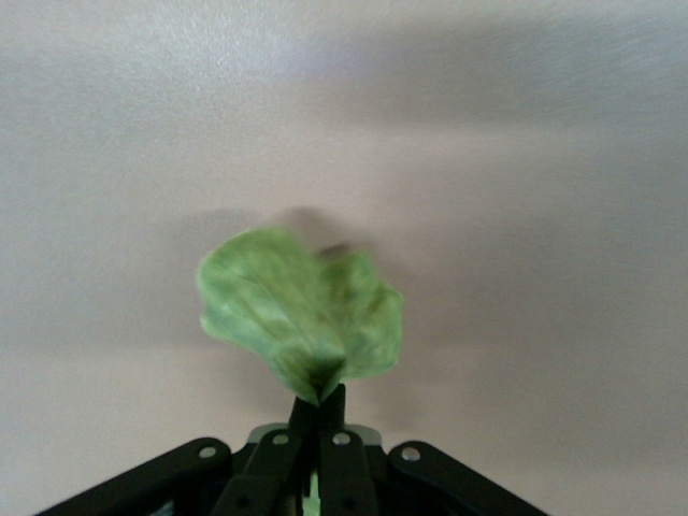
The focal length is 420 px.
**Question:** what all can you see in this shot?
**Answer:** A black gripper holding a green leafy piece in front of a plain pale surface.

**Question:** Find the distance between the leaf located at (302, 316) and pixel (663, 132).
**Answer:** approx. 15.4cm

**Question:** how about the leaf located at (302, 316), is it farther than 40cm from the camera
**Answer:** nope

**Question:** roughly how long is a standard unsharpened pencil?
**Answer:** About 19 cm

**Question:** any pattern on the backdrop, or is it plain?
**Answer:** Plain, with soft shadows and light patches

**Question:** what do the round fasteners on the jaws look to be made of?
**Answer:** Metal, by the look of it

**Question:** How far away does pixel (468, 430) sit from the point where this was shot?
**Answer:** approx. 22.6cm

